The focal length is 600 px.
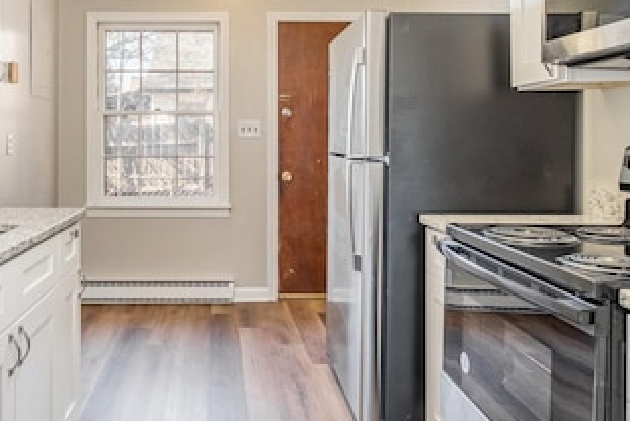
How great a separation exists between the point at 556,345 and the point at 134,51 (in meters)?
3.66

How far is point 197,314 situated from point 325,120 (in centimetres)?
167

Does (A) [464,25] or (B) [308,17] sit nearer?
(A) [464,25]

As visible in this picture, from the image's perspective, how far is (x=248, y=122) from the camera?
4.36 metres

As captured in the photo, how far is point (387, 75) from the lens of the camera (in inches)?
92.7

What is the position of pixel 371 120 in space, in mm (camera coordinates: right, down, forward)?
(213, -363, 2396)

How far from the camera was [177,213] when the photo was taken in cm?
434

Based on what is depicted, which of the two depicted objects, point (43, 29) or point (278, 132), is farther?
point (278, 132)

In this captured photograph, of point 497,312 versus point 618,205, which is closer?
point 497,312

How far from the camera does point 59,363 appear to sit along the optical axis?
80.6 inches

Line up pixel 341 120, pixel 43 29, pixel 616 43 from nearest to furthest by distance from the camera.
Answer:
pixel 616 43 → pixel 341 120 → pixel 43 29

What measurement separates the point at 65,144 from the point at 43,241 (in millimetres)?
2645

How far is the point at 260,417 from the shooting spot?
2.68 metres

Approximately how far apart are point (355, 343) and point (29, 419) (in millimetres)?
1362

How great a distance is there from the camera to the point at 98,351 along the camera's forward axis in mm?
3326

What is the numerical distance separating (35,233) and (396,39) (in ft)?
4.87

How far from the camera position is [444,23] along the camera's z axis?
234 centimetres

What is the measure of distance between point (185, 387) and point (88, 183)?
6.41 feet

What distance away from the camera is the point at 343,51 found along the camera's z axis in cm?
273

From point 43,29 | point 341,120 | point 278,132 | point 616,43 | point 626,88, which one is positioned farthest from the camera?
point 278,132

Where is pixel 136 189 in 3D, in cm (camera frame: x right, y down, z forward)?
(-134, -16, 435)

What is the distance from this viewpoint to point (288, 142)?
4467 millimetres

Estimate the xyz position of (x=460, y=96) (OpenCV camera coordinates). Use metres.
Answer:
(0.55, -0.45, 2.39)
